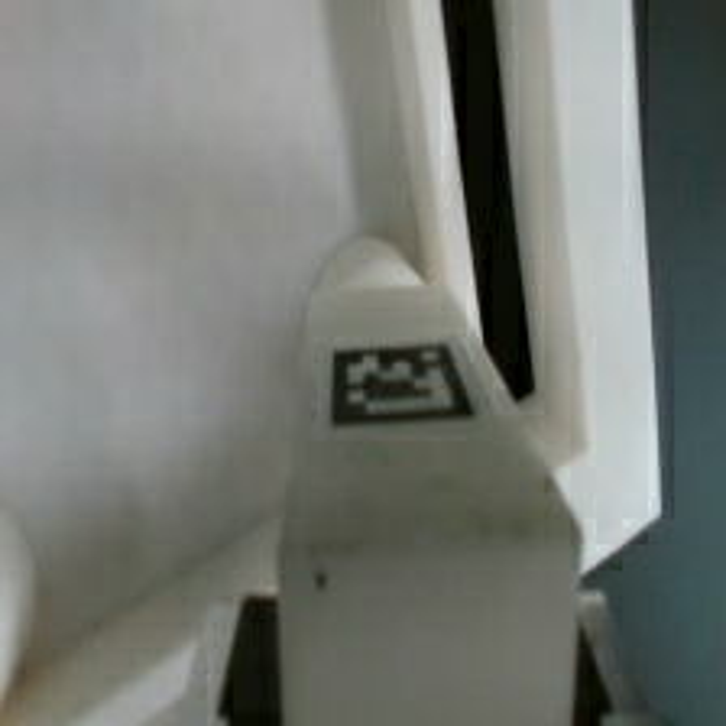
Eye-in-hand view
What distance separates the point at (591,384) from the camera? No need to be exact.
Approximately 5 inches.
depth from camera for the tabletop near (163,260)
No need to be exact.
Approximately 5 inches.
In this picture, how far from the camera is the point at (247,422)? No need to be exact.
Approximately 6 inches.
